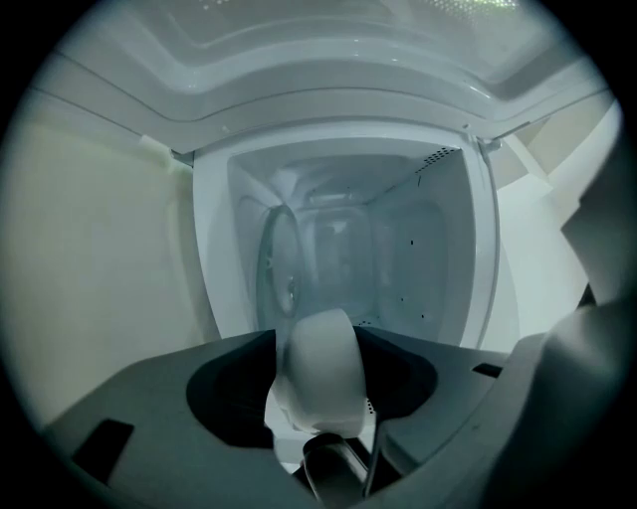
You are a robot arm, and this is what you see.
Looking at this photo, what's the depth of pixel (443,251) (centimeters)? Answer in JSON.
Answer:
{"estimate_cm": 12.4}
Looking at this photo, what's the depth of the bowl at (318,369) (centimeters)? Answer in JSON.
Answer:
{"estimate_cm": 6.6}
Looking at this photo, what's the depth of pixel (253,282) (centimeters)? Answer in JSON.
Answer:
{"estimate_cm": 10.3}
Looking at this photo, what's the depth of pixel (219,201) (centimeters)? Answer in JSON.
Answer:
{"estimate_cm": 8.4}
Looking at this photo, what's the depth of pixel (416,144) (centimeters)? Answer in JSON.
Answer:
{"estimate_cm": 8.0}
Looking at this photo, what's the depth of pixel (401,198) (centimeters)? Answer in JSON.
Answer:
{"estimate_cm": 18.9}
